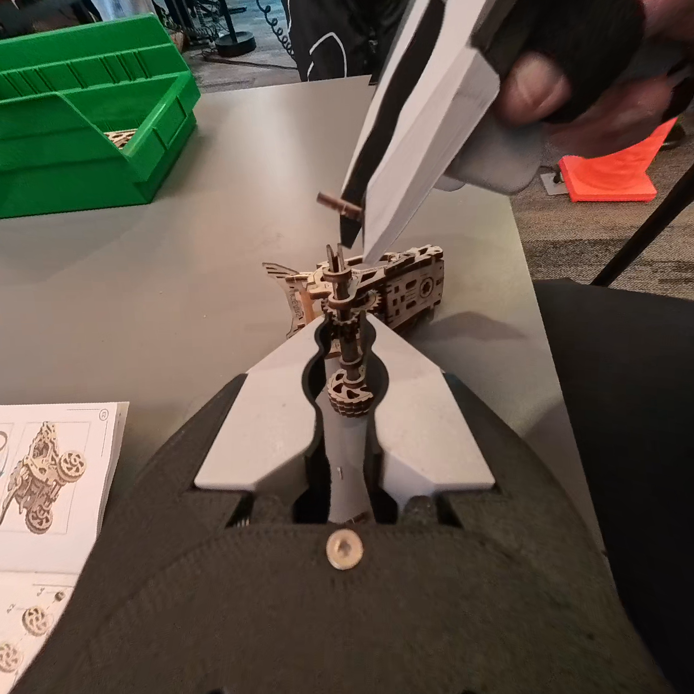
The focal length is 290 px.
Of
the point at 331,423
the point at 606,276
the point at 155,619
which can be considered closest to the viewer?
the point at 155,619

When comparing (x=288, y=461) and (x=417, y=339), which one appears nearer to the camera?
(x=288, y=461)

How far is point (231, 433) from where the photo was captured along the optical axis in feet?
0.244

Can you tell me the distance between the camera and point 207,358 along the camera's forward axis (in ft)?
0.689

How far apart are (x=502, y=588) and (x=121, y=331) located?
0.282 metres

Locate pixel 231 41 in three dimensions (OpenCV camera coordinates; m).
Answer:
(-1.054, -2.793, 2.657)

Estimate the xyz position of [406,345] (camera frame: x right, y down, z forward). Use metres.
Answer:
(0.022, -0.001, 0.108)

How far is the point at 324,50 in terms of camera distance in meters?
0.783

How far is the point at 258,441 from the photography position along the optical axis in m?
0.072

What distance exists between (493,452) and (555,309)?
0.178 m

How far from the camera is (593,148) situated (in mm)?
135

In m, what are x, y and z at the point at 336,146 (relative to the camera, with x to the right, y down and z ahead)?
(-0.012, -0.233, 0.338)

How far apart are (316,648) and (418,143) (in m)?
0.119

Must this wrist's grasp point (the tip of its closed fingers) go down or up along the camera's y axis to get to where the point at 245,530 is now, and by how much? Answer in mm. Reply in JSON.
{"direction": "down", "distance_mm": 48}

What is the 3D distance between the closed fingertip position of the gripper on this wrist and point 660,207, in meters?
0.605

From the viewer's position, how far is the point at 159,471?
0.215 ft

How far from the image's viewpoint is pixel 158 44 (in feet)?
1.150

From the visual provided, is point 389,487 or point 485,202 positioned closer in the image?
point 389,487

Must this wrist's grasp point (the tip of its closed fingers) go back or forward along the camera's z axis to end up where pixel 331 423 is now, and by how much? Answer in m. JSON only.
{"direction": "forward", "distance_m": 0.024}

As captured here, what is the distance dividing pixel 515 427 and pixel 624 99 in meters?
0.148

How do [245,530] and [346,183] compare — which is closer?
[245,530]

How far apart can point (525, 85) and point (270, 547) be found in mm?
133

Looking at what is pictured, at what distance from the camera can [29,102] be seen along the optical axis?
23.1 cm

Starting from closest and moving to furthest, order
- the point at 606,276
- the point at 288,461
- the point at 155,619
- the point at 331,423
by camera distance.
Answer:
the point at 155,619 → the point at 288,461 → the point at 331,423 → the point at 606,276

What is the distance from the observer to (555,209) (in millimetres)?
1221

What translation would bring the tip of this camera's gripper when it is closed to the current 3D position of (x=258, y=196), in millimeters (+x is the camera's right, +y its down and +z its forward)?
(-92, -143, 153)

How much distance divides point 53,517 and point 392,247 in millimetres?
273
